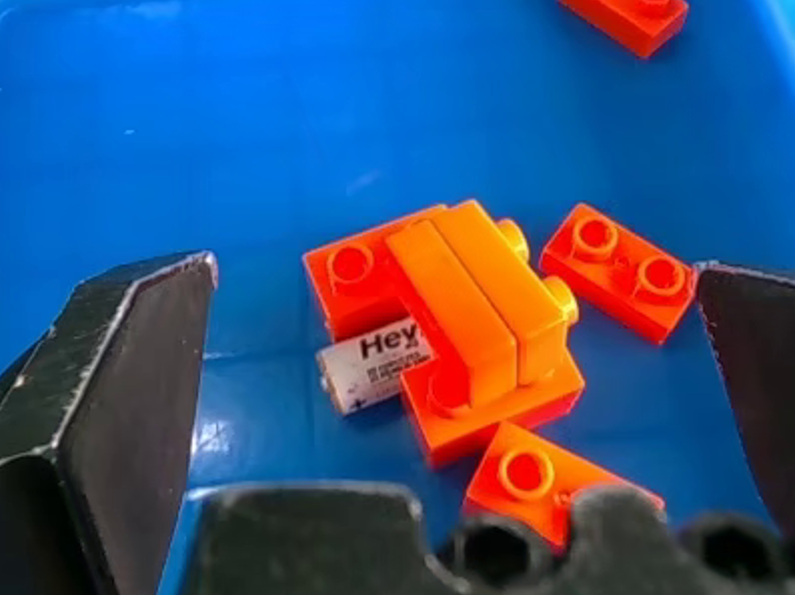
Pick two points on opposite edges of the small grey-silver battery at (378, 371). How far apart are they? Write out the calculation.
Physical span ≈ 1.4 cm
Edges: (364, 333), (388, 399)
Span in the image = √((388 − 364)² + (399 − 333)²) = 70 px
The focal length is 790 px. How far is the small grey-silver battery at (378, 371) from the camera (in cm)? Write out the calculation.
Distance = focal length × physical span / span in the image = 790 × 1.4 / 70 = 15.8 cm
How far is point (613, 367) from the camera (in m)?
0.167
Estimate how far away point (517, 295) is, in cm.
13.7
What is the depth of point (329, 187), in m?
0.190
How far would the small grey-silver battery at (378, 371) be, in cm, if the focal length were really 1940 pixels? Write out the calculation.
Distance = focal length × physical span / span in the image = 1940 × 1.4 / 70 = 38.8 cm
